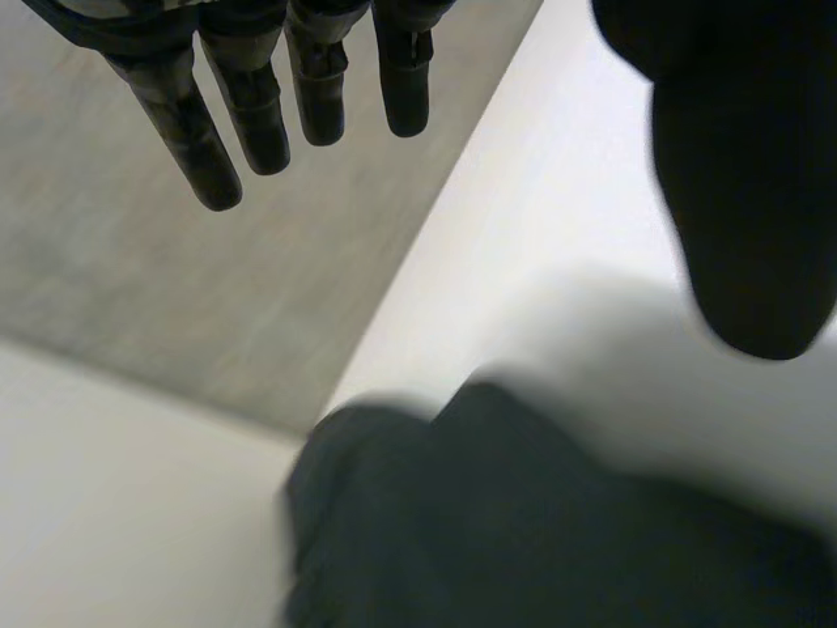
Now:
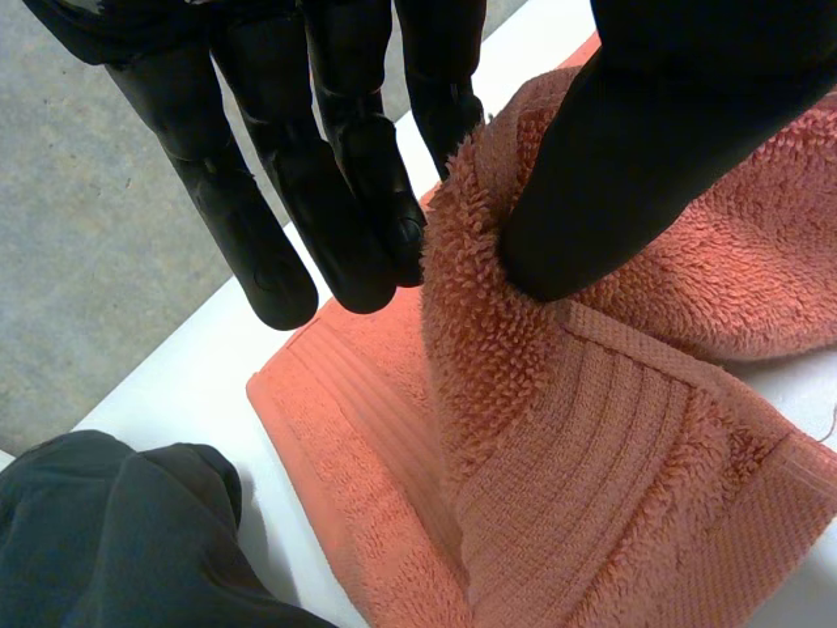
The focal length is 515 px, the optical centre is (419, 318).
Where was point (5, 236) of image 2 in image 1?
[234, 262]
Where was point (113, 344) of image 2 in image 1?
[335, 330]
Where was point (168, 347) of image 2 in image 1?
[381, 319]
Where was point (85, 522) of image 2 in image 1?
[428, 452]
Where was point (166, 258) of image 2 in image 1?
[356, 241]
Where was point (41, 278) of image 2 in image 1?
[267, 289]
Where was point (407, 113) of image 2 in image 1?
[533, 21]
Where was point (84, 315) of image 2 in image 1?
[307, 312]
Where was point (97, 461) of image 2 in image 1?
[396, 411]
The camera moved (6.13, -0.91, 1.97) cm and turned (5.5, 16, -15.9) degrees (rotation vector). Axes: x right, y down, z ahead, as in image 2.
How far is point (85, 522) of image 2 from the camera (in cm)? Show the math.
In image 1: (428, 452)
Lens distortion: small
Without the rotation = (428, 452) rotated by (-5.5, -16, 15.9) degrees = (233, 490)
Shift in x = 233 - 85 = 148 px
Pixels from centre = 233 - 419 = -186 px
Depth = (focal length * move right - pixels from centre * move ahead) / shift = (515 * 6.13 - (-186) * 1.97) / 148 = (3156.95 - (-366.42)) / 148 = 3523.37 / 148 = 23.8 cm
